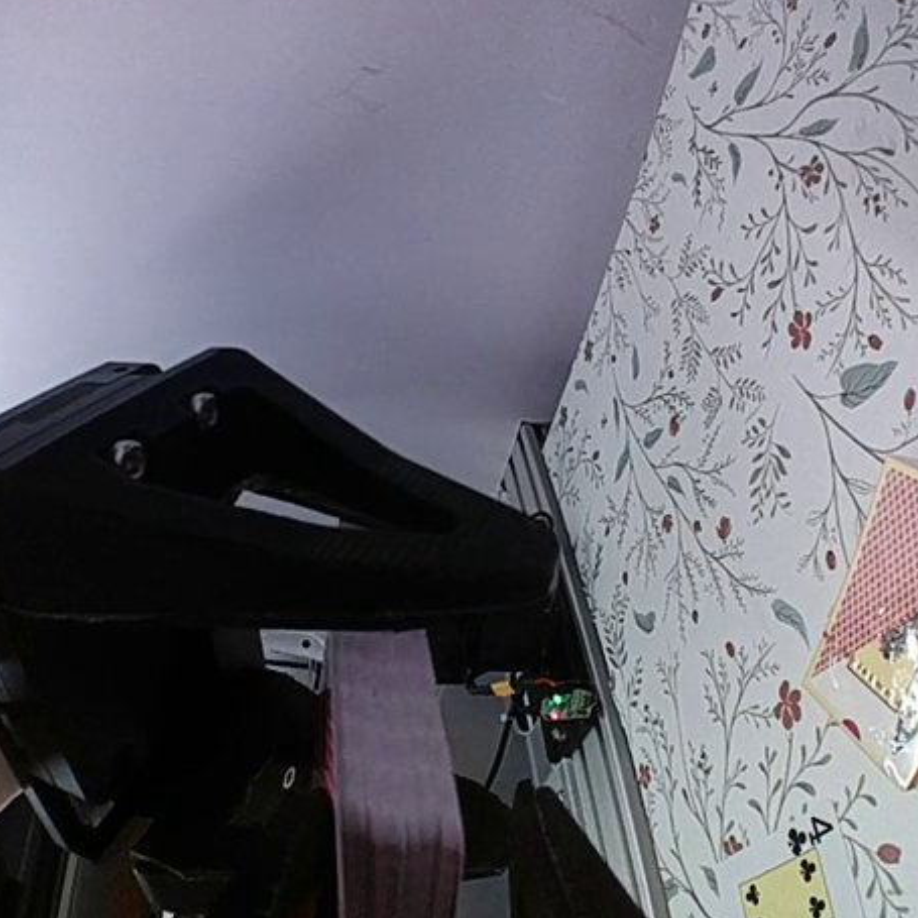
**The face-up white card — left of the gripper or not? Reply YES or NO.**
NO

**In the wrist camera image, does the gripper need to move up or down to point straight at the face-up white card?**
Down

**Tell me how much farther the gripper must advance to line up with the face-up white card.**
54 mm

